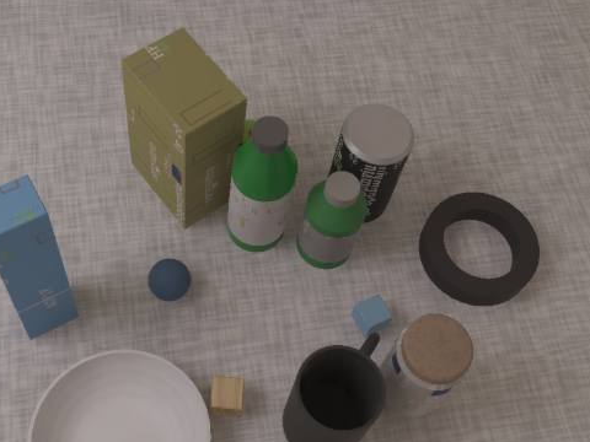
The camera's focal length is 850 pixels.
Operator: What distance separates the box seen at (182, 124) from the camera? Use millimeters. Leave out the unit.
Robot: 693
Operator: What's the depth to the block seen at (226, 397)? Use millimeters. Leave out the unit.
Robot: 737
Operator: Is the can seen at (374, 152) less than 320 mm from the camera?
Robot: no
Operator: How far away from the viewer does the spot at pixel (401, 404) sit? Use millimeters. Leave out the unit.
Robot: 751
